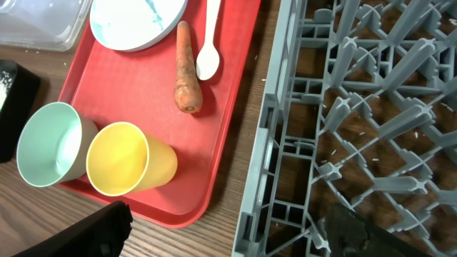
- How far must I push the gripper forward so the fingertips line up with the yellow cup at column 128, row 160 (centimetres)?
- 17.4 cm
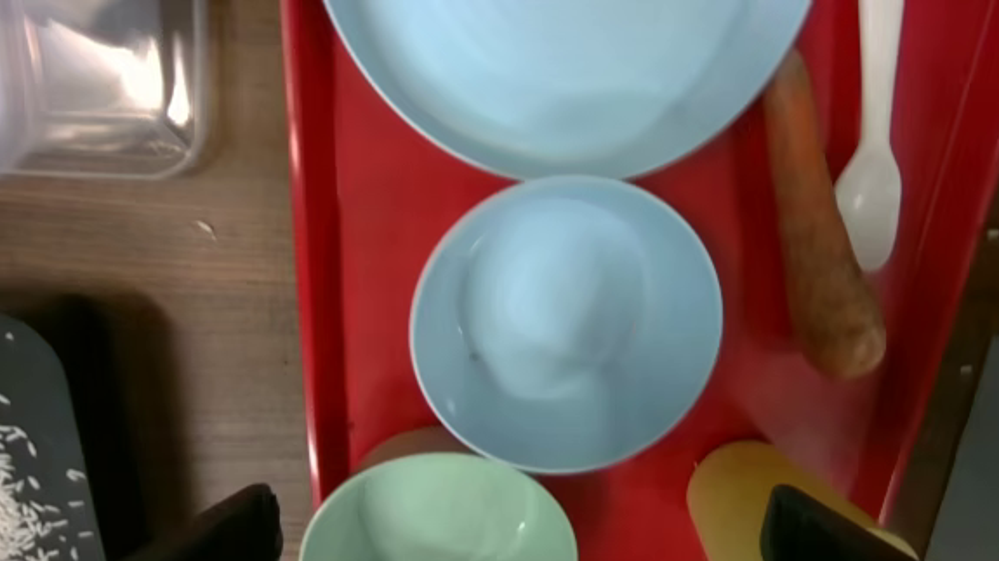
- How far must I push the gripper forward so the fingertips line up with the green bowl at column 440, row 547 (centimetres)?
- 13.7 cm
